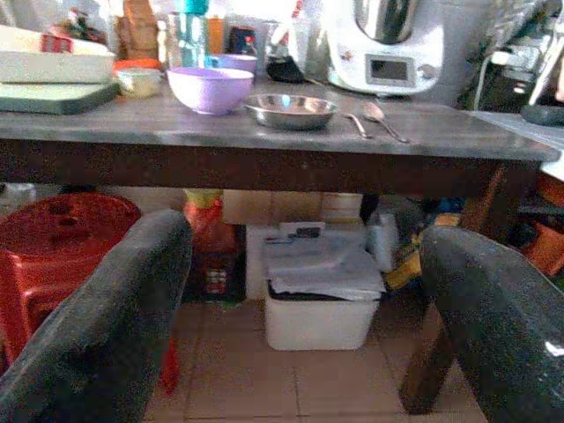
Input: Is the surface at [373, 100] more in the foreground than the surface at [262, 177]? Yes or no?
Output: no
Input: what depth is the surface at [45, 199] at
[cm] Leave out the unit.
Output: 83.5
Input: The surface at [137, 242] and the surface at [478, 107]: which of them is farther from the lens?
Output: surface at [478, 107]
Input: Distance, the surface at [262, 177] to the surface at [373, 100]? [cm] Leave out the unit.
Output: 42.8
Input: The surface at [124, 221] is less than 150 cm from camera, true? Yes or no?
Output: yes
